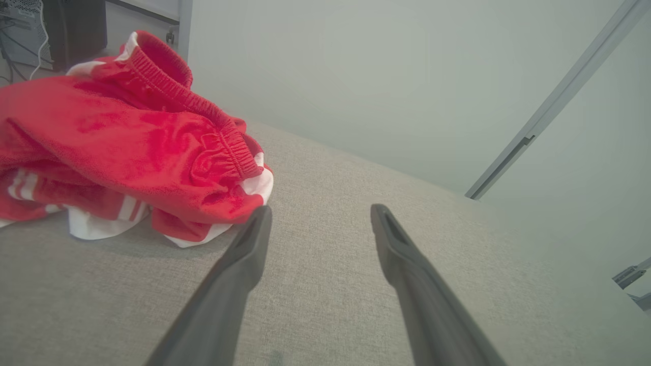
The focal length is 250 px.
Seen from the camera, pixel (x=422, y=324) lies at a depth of 6.0 centimetres.
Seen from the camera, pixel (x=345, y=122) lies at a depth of 71.4 centimetres.
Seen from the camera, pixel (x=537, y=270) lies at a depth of 36.0 centimetres.
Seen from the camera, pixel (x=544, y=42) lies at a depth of 57.6 centimetres.
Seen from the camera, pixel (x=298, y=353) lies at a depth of 17.1 centimetres.
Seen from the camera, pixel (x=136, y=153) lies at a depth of 16.2 centimetres.
